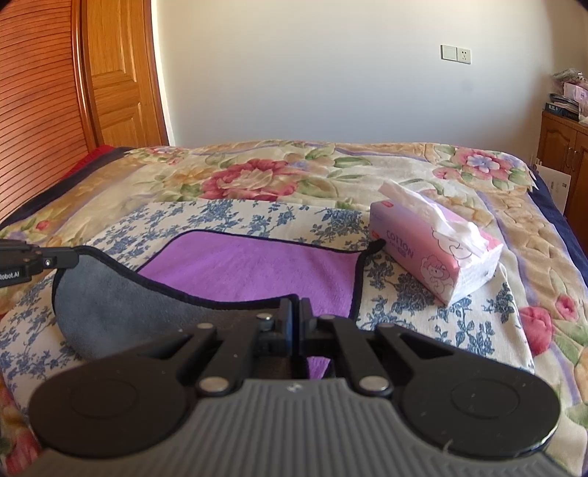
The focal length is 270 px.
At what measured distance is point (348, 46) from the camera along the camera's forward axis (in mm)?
1201

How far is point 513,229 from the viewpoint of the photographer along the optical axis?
38.9 cm

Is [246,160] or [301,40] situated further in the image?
[301,40]

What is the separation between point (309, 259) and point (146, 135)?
1866 millimetres

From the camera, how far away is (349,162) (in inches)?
27.64

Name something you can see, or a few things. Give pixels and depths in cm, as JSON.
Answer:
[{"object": "pink tissue pack", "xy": [437, 257], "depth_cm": 24.5}]

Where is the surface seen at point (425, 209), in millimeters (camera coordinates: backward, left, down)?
(-263, -137, -32)

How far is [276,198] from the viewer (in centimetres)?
52.2

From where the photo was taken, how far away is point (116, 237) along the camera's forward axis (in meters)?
0.433

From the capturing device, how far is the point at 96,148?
831mm

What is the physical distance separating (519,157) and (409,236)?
1.590 metres

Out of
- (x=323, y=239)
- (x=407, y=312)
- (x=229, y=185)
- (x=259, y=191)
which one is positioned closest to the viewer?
(x=407, y=312)

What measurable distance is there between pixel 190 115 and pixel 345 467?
2.095 meters

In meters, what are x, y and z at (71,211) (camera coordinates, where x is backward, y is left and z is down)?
(-0.565, 0.623, -0.080)

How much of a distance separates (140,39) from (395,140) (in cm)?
188.3

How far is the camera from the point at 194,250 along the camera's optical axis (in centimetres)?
37.1

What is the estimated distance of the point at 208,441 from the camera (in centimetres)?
3.8
